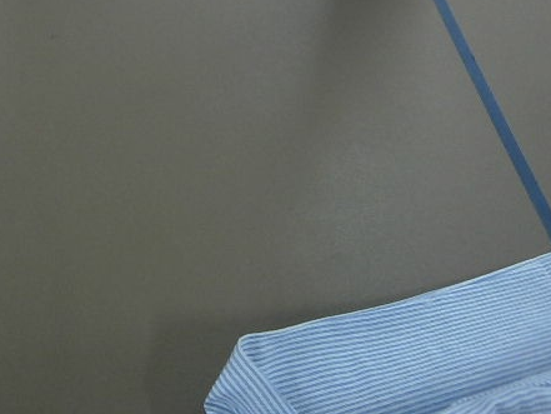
Question: I want to know how far point column 89, row 213 is from the camera. Round it.
Answer: 31cm

Question: What depth does the camera see point column 414, row 300 at? Round it.
Answer: 32cm

Question: I'd like to know how much farther point column 351, row 149 is than point column 484, row 407 from where the camera is. Round it.
Answer: 9cm

Question: Compute the depth of point column 427, row 35 in camera coordinates. Round it.
Answer: 42cm

Question: how far is point column 484, row 407 from point column 427, row 35 in real life
Round it.
Answer: 26cm

Question: is point column 517, row 343 further away than 50cm from cam
Yes or no?
Answer: No

Question: please estimate depth for point column 54, row 6
Round it.
Answer: 37cm

